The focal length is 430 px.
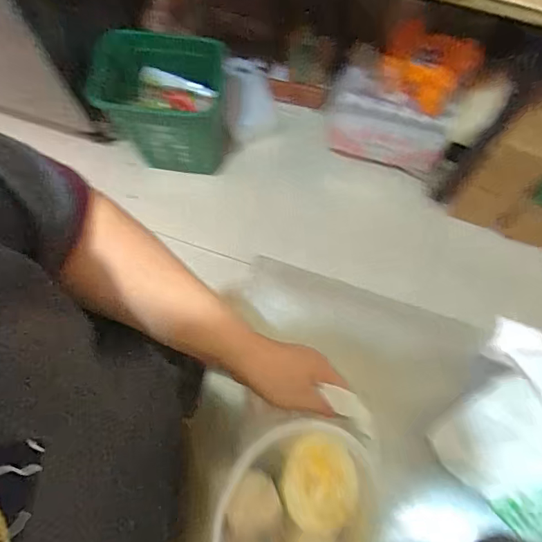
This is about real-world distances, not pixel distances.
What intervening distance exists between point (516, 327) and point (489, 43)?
2.618ft

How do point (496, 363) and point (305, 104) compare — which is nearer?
point (496, 363)

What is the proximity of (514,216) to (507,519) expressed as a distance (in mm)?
1052

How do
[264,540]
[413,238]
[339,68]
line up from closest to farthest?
[264,540] → [339,68] → [413,238]

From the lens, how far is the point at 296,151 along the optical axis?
144.2 cm

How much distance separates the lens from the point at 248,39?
1.37 m

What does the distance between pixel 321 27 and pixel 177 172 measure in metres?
0.64

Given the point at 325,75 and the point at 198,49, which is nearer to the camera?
the point at 198,49

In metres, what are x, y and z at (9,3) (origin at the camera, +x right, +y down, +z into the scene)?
(-0.565, -0.579, 0.932)

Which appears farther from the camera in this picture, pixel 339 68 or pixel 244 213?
pixel 244 213

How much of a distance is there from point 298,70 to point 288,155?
0.26m

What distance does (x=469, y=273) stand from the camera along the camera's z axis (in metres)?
1.39

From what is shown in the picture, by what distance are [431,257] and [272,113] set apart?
71.6cm

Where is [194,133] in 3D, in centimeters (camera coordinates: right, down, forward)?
(-21.5, -38.7, 121.7)

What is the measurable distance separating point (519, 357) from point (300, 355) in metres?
0.25

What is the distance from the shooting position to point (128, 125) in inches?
46.87

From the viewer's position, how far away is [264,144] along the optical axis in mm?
1457

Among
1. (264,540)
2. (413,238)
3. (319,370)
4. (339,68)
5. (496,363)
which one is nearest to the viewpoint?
(264,540)

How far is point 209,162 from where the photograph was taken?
4.569ft

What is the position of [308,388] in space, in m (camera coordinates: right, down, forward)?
(0.036, 0.111, 0.409)

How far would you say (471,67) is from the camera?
1038 millimetres

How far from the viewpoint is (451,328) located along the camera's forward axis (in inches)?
21.05

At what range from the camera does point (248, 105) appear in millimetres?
1465
